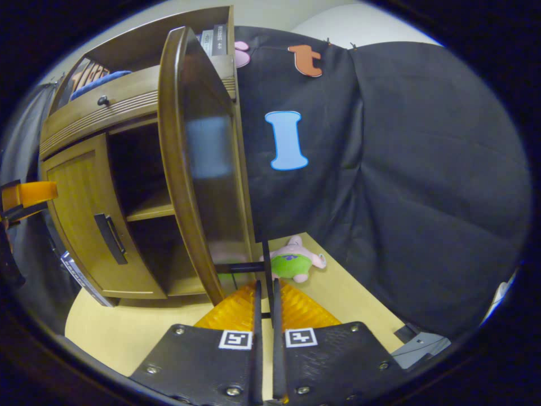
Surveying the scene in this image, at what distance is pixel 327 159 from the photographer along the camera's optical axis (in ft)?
2.909

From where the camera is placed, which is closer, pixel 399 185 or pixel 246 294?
pixel 246 294

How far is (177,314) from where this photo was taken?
43.1cm

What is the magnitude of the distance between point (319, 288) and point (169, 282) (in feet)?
1.624

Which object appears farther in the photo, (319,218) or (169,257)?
(319,218)

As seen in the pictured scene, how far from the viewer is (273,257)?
64.1 centimetres

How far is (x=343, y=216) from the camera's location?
105.8 cm

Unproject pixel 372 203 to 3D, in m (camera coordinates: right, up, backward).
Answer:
(0.592, 0.002, -0.943)

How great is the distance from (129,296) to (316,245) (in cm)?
82.4

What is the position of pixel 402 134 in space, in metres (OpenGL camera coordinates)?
(0.641, 0.379, -0.647)

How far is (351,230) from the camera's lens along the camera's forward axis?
110.9 centimetres

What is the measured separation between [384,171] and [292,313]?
985 millimetres

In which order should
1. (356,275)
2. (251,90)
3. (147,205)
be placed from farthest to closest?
(356,275), (251,90), (147,205)

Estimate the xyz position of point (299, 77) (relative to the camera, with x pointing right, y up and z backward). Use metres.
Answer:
(0.159, 0.737, -0.722)

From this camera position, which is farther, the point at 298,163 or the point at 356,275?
the point at 356,275

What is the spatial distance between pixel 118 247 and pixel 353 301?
681 millimetres

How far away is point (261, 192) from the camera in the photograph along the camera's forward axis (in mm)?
844

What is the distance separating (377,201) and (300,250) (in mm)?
600

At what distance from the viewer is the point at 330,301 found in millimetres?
484

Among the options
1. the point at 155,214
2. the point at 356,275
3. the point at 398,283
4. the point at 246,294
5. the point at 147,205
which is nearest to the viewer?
the point at 246,294

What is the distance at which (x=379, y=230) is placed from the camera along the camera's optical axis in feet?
3.014

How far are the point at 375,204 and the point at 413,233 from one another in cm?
30.0

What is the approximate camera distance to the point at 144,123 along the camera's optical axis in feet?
0.839
